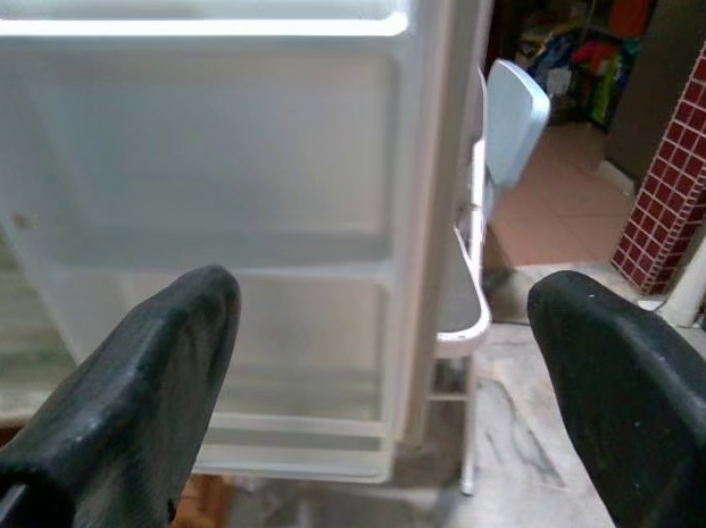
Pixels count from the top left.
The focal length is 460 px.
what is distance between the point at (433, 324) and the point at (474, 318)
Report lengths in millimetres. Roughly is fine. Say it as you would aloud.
Two hundred ninety-six millimetres
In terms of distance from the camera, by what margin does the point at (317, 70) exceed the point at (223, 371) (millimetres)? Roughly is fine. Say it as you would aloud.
Two hundred four millimetres
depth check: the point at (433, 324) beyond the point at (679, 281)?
No
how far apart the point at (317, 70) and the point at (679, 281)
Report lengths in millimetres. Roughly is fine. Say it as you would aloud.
One thousand two hundred ninety-three millimetres
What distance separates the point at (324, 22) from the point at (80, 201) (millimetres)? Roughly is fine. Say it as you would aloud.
Two hundred forty-five millimetres
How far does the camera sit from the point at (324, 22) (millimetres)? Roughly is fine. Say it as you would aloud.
Two hundred eighty-three millimetres
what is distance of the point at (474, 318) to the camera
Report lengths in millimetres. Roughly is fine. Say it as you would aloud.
Seven hundred eight millimetres
